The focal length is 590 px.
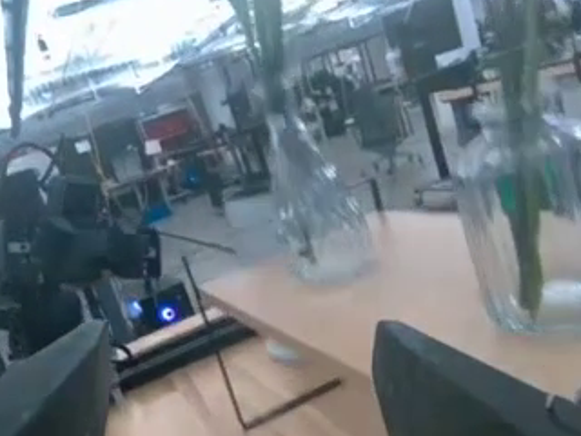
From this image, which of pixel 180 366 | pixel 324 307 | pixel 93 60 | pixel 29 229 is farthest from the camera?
pixel 93 60

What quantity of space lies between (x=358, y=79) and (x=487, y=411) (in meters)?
3.95

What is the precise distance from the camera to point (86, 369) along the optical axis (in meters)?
0.08

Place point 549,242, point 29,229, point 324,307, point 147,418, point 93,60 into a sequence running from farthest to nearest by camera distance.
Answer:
point 93,60
point 147,418
point 29,229
point 324,307
point 549,242

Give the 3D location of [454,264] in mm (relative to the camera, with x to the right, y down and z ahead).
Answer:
(99, 29, 380)

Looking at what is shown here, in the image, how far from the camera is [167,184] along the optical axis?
12.972ft

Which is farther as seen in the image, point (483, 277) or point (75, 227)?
point (75, 227)

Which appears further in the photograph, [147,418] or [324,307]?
[147,418]

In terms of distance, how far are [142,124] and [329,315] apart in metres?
3.78

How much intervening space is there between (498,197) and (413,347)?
185 millimetres

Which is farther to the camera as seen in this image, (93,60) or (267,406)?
(93,60)

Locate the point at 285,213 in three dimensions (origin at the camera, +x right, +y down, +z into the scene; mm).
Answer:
(-5, -3, 444)

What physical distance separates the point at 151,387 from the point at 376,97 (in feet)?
11.14

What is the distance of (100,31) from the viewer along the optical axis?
3.78 meters

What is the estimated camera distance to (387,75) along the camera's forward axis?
383.7 centimetres

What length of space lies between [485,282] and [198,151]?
380.2 cm

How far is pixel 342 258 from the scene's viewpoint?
1.432 ft

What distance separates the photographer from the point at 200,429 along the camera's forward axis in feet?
1.86

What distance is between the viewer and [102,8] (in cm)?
374.8

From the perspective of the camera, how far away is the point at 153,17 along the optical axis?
3.87 metres

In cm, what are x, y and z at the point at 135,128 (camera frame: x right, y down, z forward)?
(-106.1, -61.4, 391.2)

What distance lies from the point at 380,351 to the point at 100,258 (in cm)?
49.4

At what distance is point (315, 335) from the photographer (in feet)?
1.08
